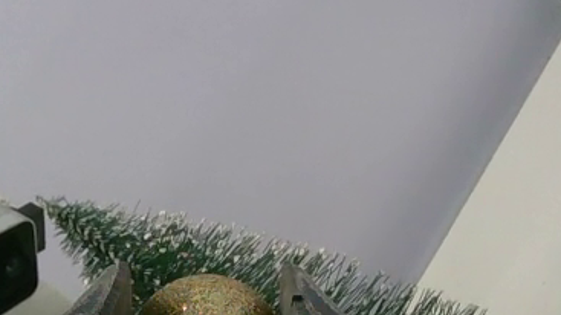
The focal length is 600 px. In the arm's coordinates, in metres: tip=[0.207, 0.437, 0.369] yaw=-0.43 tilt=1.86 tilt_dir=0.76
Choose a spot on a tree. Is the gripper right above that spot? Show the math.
Tree: at (109, 239)
Spot straight below the gripper: below the picture
Gap right in the picture ≈ -0.036 m
Gap up in the picture ≈ 0.055 m
Picture right, in the arm's axes = (cos(yaw), sin(yaw)) = (cos(-0.43), sin(-0.43)) = (0.909, -0.417)
Picture up, in the arm's axes = (-sin(yaw), cos(yaw)) = (0.417, 0.909)
Move = gap right × picture right + gap up × picture up = -0.036 × (0.909, -0.417) + 0.055 × (0.417, 0.909) = (-0.010, 0.065) m
Goal = tip + move = (0.207, 0.437) + (-0.010, 0.065) = (0.197, 0.502) m
Distance to move = √((-0.010)² + 0.065²) = 0.066 m
Lined up (within 0.02 m)? 0.066 ≥ 0.02, so no
